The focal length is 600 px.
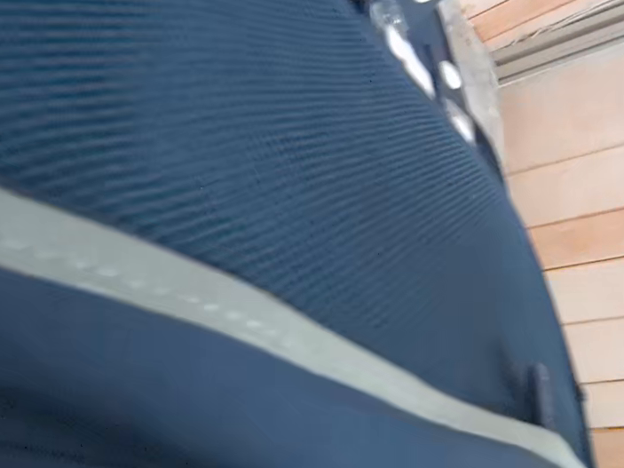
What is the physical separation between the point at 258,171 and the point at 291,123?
0.052 feet

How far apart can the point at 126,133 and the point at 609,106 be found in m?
0.797

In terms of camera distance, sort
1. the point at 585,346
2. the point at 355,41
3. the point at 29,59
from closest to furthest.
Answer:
the point at 29,59, the point at 355,41, the point at 585,346

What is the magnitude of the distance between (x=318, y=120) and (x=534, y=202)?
72.7 centimetres

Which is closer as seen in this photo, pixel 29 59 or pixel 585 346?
pixel 29 59

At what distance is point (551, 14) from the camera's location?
0.766m

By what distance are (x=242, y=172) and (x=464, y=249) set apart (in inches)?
3.29

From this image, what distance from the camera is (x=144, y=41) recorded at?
0.086m

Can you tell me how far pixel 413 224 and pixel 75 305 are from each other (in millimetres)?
91

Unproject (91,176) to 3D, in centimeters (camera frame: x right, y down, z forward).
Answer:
(-2.7, -0.6, 7.4)

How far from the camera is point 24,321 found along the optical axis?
0.062 metres

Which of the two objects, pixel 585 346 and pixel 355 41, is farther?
pixel 585 346

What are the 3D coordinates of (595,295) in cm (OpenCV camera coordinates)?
(34.7, 7.4, 72.3)

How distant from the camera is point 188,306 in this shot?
7.8cm

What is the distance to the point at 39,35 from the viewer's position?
7.2 cm

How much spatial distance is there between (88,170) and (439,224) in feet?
0.324

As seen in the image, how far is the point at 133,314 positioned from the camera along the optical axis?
0.071m

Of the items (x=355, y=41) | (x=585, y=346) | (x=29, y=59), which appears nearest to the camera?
(x=29, y=59)

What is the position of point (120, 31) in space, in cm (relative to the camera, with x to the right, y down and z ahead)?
(-2.5, -2.4, 8.2)

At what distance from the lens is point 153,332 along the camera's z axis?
0.238 ft

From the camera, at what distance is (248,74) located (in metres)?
0.104

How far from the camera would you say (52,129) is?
0.232 ft
